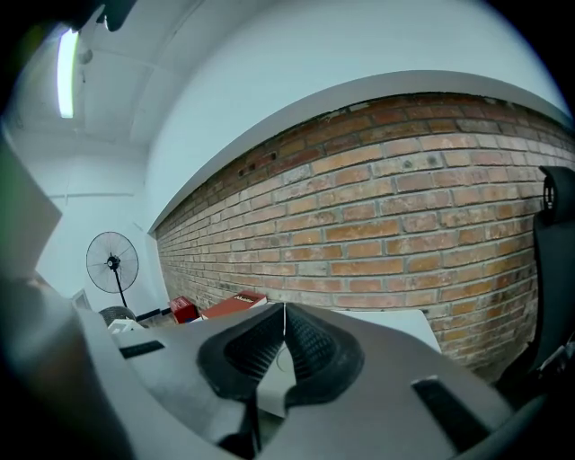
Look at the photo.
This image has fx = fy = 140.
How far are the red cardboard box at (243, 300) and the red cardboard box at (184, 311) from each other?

The distance is about 0.920 m.

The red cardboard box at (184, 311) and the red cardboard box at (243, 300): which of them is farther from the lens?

The red cardboard box at (184, 311) sits farther back.

